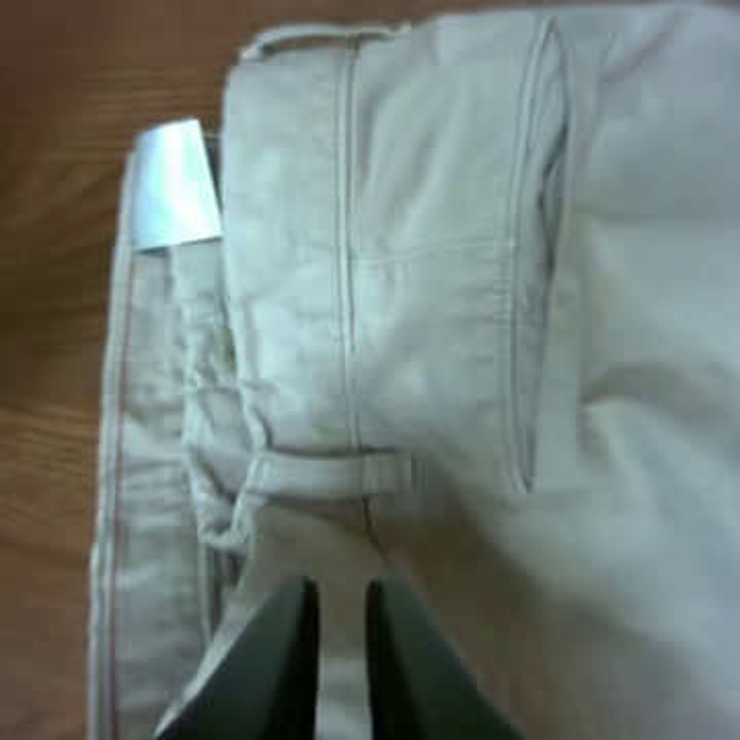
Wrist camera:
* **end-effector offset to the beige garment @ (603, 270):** Right 2.9 inches, up 0.7 inches and forward 4.2 inches
